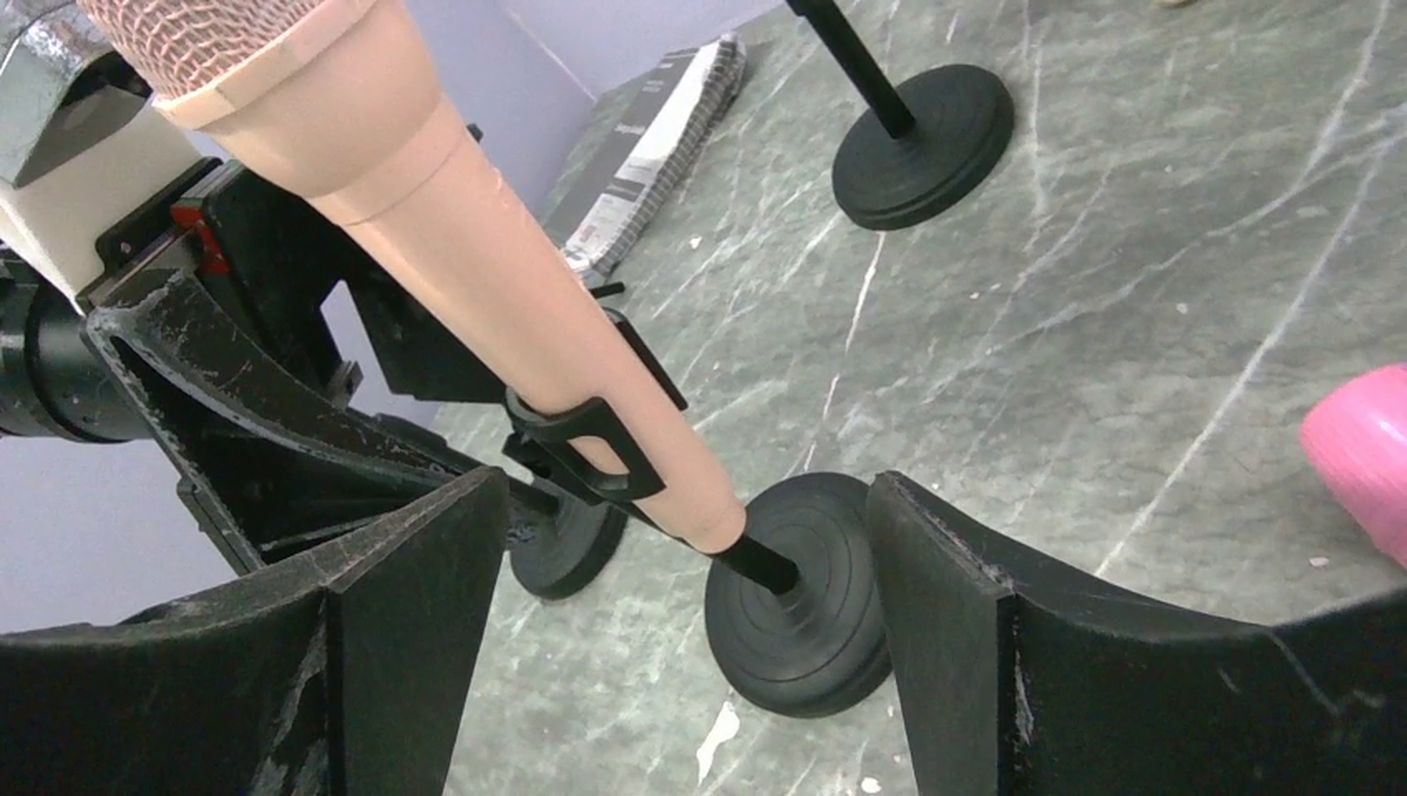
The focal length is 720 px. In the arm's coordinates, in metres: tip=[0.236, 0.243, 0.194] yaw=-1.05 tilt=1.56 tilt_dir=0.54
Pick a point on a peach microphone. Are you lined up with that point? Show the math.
Peach microphone: at (498, 282)
Where the gripper would land, going straight down: (1044, 690)
Offset right in the picture ≈ -0.029 m
Offset up in the picture ≈ 0.051 m
Picture right, in the arm's axes = (cos(yaw), sin(yaw)) = (cos(-1.05), sin(-1.05)) = (0.498, -0.867)
Picture up, in the arm's axes = (-sin(yaw), cos(yaw)) = (0.867, 0.498)
Move = offset right × picture right + offset up × picture up = -0.029 × (0.498, -0.867) + 0.051 × (0.867, 0.498) = (0.030, 0.051) m
New position = tip + move = (0.236, 0.243) + (0.030, 0.051) = (0.266, 0.294) m
Distance to move = √(0.030² + 0.051²) = 0.059 m
Lined up (within 0.02 m)? 0.059 ≥ 0.02, so no
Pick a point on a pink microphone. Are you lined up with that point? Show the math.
Pink microphone: at (1361, 456)
Where the gripper would land, going straight down: (1044, 690)
Offset right in the picture ≈ 0.112 m
Offset up in the picture ≈ 0.033 m
Picture right, in the arm's axes = (cos(yaw), sin(yaw)) = (cos(-1.05), sin(-1.05)) = (0.498, -0.867)
Picture up, in the arm's axes = (-sin(yaw), cos(yaw)) = (0.867, 0.498)
Move = offset right × picture right + offset up × picture up = 0.112 × (0.498, -0.867) + 0.033 × (0.867, 0.498) = (0.084, -0.081) m
New position = tip + move = (0.236, 0.243) + (0.084, -0.081) = (0.320, 0.162) m
Distance to move = √(0.084² + (-0.081)²) = 0.117 m
Lined up (within 0.02 m)? 0.117 ≥ 0.02, so no
